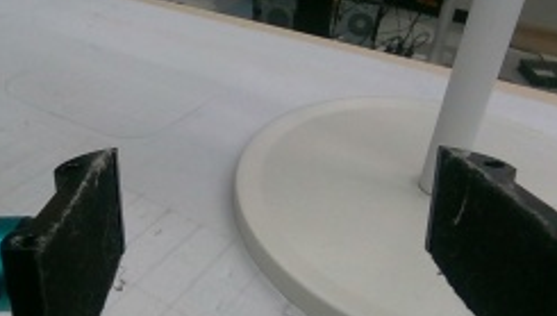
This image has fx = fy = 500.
Depth of the spot at pixel <489, 187> from the viewer? Reply in plain English.
Answer: The camera is 3.6 in from the spot at pixel <489, 187>.
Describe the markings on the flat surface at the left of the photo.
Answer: Faint thin lines and scuffs
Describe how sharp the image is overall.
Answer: Slightly blurry and grainy
Pick the farther one: the spot at pixel <464, 212> or the upright white pole seen at <489, 28>. Reply in plain English.
Answer: the upright white pole seen at <489, 28>
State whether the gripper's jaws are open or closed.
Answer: The gripper's jaws are open, with a wide gap between them.
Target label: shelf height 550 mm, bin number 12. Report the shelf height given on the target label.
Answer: The shelf height on the label is 550 mm.
